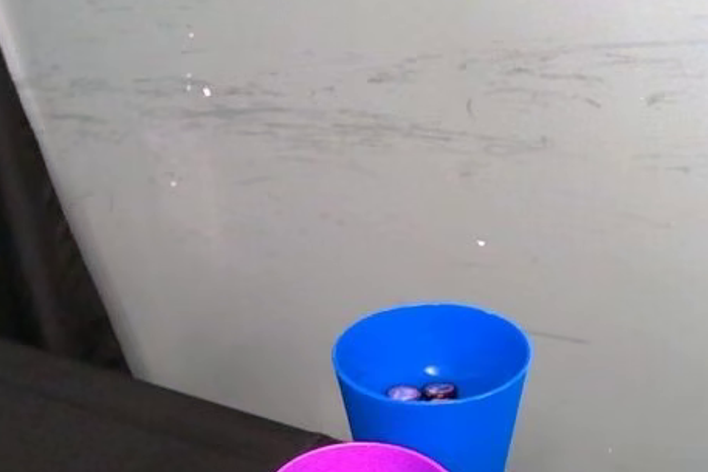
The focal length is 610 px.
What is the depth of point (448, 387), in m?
0.22
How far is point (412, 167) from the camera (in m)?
0.60
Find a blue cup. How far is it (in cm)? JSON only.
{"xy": [443, 342], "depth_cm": 22.7}
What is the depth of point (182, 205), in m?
0.80
